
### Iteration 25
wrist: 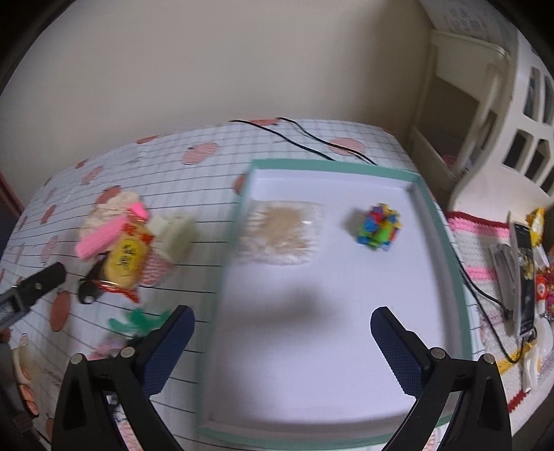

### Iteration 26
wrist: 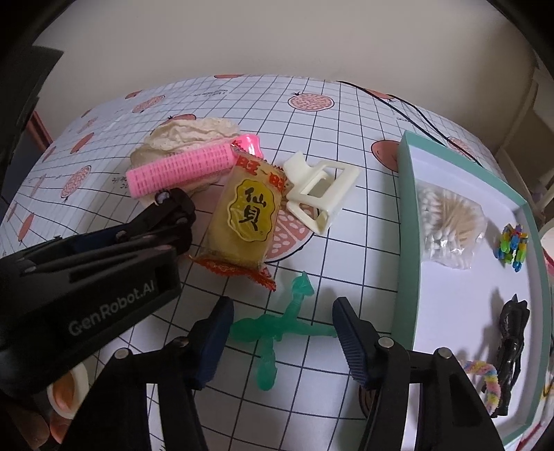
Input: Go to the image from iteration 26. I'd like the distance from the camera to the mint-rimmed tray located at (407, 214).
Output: The estimated depth of the mint-rimmed tray located at (407, 214) from the camera is 0.141m.

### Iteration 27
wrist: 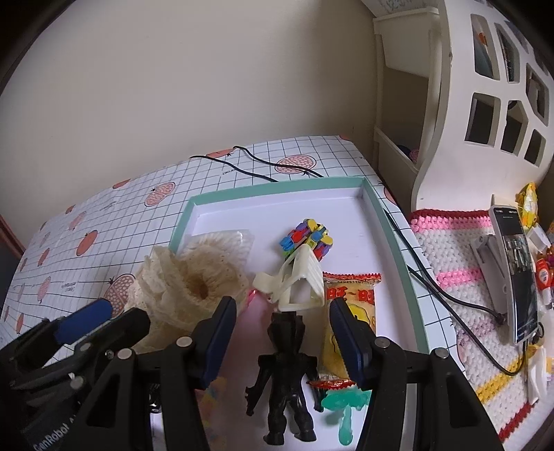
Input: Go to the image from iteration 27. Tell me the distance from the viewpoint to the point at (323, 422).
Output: The depth of the point at (323, 422) is 0.117m.
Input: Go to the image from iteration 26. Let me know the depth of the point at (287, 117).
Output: The depth of the point at (287, 117) is 0.228m.
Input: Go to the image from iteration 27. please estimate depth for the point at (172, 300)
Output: Seen from the camera, the point at (172, 300) lies at a depth of 0.127m.
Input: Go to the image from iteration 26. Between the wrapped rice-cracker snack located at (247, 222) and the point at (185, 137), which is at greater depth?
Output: As for the wrapped rice-cracker snack located at (247, 222) and the point at (185, 137), the farther away is the point at (185, 137).
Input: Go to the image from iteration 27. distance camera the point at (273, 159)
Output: The point at (273, 159) lies at roughly 0.361m from the camera.
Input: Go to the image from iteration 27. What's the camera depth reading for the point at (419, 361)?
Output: From where the picture was taken, the point at (419, 361) is about 0.062m away.
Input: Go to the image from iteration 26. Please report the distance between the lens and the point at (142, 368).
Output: In camera coordinates, the point at (142, 368) has a depth of 0.059m.
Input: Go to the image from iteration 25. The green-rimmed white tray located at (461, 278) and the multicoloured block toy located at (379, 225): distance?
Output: The green-rimmed white tray located at (461, 278) and the multicoloured block toy located at (379, 225) are 0.107m apart.
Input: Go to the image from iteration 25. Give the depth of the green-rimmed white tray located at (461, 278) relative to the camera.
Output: The green-rimmed white tray located at (461, 278) lies at roughly 0.156m from the camera.
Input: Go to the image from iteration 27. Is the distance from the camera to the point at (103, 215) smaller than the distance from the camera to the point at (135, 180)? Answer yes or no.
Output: Yes
